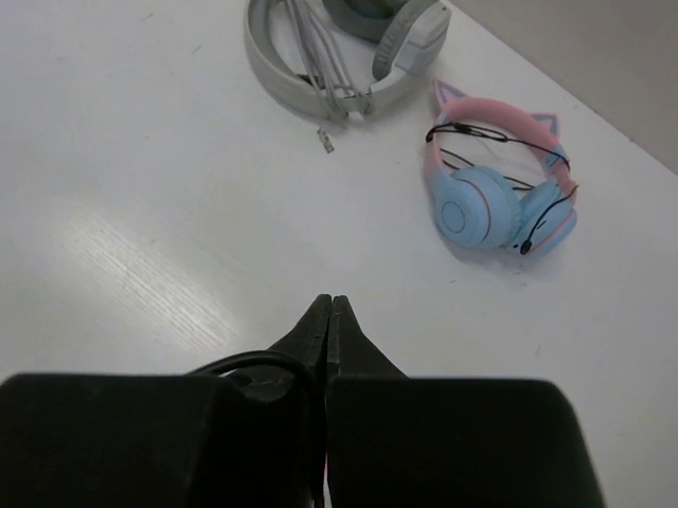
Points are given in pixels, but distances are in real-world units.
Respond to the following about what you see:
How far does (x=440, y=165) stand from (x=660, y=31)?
0.315m

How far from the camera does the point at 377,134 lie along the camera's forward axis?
476 mm

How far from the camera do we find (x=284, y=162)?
0.435 metres

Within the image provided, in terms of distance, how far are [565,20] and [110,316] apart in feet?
2.014

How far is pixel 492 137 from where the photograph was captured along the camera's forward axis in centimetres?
50.4

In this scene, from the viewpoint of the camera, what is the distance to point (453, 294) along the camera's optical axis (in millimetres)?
434

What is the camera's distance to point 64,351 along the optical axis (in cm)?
33.3

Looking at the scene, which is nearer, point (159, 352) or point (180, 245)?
point (159, 352)

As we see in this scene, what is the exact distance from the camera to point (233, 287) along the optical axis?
0.382 m

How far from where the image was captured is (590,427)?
1.392 feet

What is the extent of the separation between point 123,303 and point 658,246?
24.36 inches

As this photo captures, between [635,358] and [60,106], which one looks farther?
[635,358]

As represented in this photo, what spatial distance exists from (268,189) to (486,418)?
1.335 ft

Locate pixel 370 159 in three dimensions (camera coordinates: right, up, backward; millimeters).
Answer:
(24, 102, -462)

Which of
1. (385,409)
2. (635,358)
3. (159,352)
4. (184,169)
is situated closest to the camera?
(385,409)

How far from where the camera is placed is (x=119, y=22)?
44.0 cm

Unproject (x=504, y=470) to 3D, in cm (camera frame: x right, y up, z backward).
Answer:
(1.1, -1.6, -2.9)
